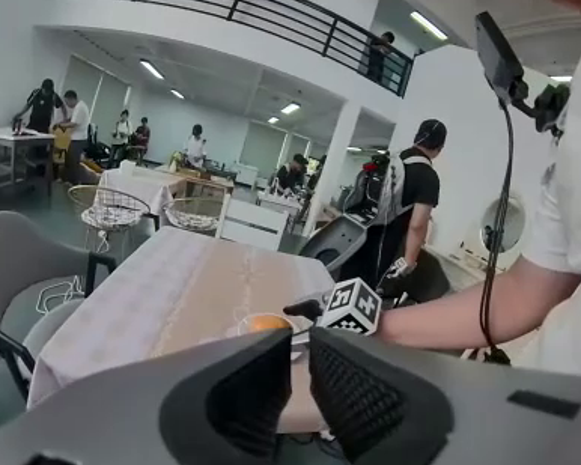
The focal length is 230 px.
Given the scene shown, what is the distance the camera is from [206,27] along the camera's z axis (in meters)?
2.335

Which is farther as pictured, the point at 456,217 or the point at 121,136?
the point at 121,136

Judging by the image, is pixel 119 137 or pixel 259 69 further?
pixel 119 137

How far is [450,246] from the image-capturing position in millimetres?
2173

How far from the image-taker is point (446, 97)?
242.0 cm

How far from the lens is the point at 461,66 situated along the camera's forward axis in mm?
2148

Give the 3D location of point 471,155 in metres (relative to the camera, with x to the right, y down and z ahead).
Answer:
(2.063, -0.860, 2.054)

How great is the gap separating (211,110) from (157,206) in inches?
209.53

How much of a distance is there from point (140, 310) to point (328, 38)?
398.0 cm

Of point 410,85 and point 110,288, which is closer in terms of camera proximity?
point 110,288

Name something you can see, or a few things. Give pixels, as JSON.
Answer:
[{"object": "food", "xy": [265, 324]}]

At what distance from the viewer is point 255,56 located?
2.614m

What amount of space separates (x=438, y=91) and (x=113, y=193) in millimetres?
4119

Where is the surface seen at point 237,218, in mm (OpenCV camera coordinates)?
(-302, -75, 1265)

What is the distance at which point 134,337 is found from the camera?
0.375 meters

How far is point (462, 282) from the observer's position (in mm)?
1619

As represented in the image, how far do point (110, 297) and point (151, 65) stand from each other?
4.958m

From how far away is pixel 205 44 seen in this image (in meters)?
2.417
